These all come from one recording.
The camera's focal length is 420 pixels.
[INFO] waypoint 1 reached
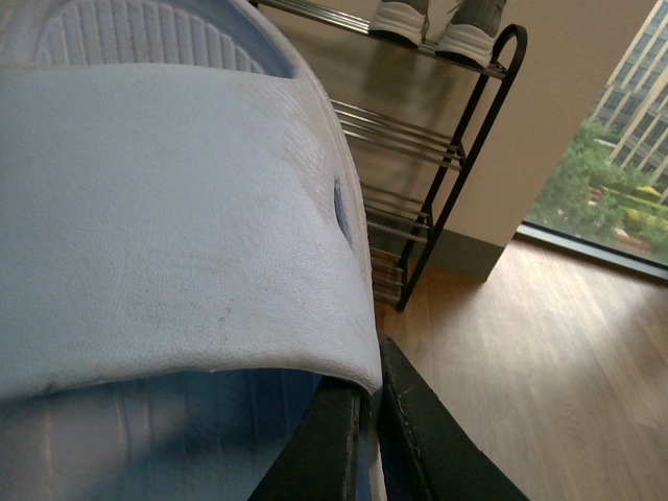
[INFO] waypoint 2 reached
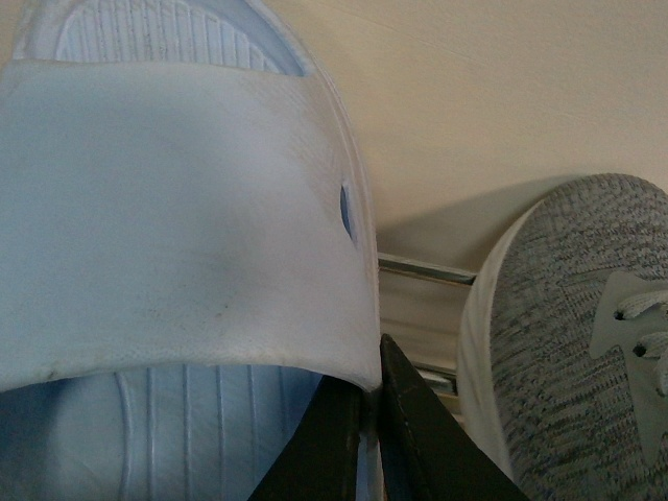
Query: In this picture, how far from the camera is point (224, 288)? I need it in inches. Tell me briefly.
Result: 2.6 inches, roughly.
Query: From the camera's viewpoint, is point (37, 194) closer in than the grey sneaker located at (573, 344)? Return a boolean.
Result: true
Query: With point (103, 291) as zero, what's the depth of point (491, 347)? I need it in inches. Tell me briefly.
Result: It's 4.0 inches deeper.
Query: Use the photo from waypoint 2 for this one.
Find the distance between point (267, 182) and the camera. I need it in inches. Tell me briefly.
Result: It's roughly 3.0 inches from the lens.
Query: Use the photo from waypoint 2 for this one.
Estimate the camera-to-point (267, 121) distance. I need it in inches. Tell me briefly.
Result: I'd estimate 3.3 inches.
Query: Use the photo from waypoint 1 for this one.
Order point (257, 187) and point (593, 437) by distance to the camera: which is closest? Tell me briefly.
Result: Going with point (257, 187).
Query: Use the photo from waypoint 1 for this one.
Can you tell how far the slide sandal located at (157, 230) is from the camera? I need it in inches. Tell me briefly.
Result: Maybe 2.7 inches.
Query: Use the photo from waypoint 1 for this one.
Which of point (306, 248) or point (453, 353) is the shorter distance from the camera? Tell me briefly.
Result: Point (306, 248).
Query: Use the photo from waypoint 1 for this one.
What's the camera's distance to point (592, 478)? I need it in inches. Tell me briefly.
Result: 28.3 inches, roughly.
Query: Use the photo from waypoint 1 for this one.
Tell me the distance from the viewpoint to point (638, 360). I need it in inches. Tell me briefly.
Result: 39.9 inches, roughly.
